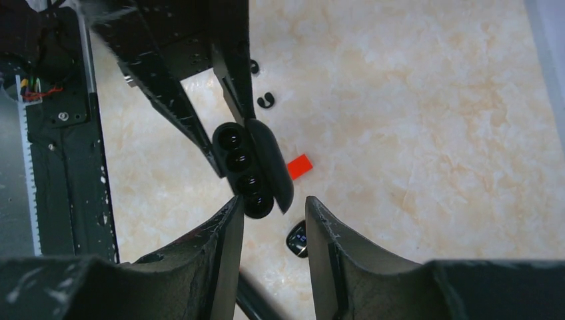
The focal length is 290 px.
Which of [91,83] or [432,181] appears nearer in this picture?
[432,181]

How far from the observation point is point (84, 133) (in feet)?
1.528

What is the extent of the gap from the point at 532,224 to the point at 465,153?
142 millimetres

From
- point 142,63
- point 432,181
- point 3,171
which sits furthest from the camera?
point 3,171

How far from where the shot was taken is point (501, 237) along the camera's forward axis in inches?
16.84

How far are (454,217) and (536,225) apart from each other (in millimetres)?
120

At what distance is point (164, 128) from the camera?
0.463 m

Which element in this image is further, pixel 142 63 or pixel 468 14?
pixel 468 14

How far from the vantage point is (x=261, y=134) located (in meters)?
0.173

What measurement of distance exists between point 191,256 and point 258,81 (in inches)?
16.42

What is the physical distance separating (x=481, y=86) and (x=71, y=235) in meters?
0.685

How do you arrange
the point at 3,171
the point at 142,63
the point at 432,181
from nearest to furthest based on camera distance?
the point at 142,63, the point at 432,181, the point at 3,171

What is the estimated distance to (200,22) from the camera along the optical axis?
0.164 meters

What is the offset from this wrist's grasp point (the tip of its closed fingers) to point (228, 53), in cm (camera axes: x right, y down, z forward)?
(-2.6, -8.1, 1.2)

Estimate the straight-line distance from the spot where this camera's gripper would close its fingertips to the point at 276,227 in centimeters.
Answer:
30.6

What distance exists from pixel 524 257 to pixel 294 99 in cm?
41.9

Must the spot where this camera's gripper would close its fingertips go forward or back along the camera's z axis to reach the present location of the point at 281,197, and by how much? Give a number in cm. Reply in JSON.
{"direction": "forward", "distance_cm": 2.7}

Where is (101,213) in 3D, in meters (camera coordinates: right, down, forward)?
(-0.290, 0.081, 0.456)

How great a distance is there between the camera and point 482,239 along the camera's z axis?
429mm

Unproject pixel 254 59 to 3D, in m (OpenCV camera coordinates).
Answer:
(-0.045, -0.165, 0.464)

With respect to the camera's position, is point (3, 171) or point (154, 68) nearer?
point (154, 68)

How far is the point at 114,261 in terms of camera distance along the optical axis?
17.71 inches

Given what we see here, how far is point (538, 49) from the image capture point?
446 millimetres

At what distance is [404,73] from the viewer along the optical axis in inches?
17.76

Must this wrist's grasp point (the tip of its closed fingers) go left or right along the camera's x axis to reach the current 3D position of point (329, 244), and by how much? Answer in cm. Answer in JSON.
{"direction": "right", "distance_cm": 1.8}

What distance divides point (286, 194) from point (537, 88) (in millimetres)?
491

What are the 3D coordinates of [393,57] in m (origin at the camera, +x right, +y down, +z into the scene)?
(0.175, -0.165, 0.454)
